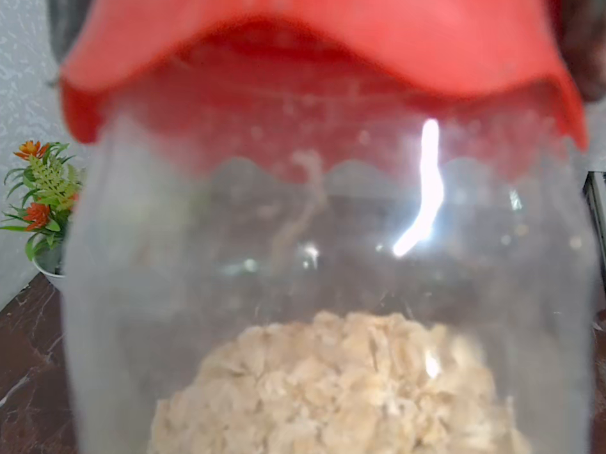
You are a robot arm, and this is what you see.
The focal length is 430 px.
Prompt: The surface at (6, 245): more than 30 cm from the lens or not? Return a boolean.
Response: True

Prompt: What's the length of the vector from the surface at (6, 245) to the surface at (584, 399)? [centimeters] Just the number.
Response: 71.1

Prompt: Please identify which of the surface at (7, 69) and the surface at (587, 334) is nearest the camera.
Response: surface at (587, 334)

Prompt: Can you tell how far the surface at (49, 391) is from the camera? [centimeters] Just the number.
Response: 46.4

